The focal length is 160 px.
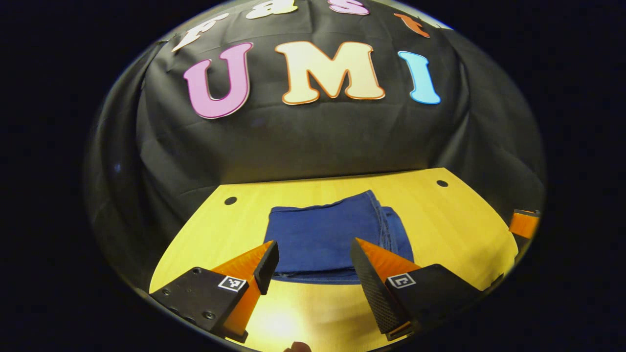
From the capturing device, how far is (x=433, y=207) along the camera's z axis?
0.372 metres

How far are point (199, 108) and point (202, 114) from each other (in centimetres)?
2.9

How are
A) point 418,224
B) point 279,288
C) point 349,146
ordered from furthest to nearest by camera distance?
point 349,146
point 418,224
point 279,288

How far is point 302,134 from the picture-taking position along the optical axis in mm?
462

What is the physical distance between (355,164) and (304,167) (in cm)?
17.7

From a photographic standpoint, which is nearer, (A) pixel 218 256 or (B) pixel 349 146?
(A) pixel 218 256

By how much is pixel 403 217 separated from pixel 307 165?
359mm

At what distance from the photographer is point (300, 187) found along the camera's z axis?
1.845 feet

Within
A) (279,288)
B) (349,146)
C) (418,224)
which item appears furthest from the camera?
(349,146)

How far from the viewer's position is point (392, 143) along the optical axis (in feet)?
1.589

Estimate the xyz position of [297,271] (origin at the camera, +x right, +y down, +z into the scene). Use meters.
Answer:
(-0.031, 0.197, 0.248)

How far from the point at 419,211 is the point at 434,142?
34.9 cm

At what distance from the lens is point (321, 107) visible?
1.355 ft

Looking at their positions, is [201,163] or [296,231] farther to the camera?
[201,163]

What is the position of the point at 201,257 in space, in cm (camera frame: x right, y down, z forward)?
(-30.0, 23.7, 28.7)

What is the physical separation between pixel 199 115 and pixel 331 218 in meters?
0.567

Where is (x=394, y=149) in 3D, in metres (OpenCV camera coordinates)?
(0.290, -0.120, 0.499)

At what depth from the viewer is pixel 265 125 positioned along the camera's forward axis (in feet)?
1.449

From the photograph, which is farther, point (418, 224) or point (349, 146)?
point (349, 146)

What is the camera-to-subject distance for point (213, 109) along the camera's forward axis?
0.384 m

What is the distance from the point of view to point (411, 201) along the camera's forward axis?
0.418m

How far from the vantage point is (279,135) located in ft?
1.517

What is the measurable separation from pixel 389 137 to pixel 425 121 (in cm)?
17.6
